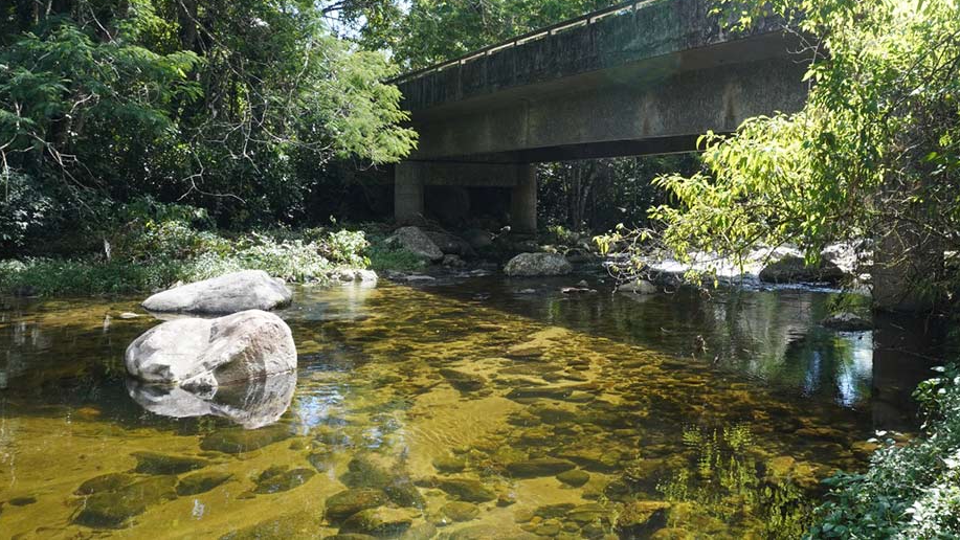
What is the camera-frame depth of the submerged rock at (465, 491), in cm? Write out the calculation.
Edge pixels: (435, 485), (495, 495)
True size across the line of sight ≈ 37.1 cm
Apparent size = √((495 − 435)² + (495 − 485)²) = 61 px
Focal length ≈ 750 px
Depth = focal length × true size / apparent size = 750 × 37.1 / 61 = 456.1 cm
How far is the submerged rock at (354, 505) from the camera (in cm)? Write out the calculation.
Edge pixels: (324, 515), (383, 492)
True size across the line of sight ≈ 36.8 cm
Apparent size = √((383 − 324)² + (515 − 492)²) = 63 px
Depth = focal length × true size / apparent size = 750 × 36.8 / 63 = 438.1 cm
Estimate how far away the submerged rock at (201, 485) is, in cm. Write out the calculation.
Edge pixels: (175, 488), (233, 475)
True size across the line of sight ≈ 36.2 cm
Apparent size = √((233 − 175)² + (488 − 475)²) = 59 px
Depth = focal length × true size / apparent size = 750 × 36.2 / 59 = 460.2 cm
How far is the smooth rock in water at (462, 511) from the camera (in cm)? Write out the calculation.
Edge pixels: (440, 511), (479, 511)
True size across the line of sight ≈ 22.6 cm
Apparent size = 479 − 440 = 39 px
Depth = focal length × true size / apparent size = 750 × 22.6 / 39 = 434.6 cm
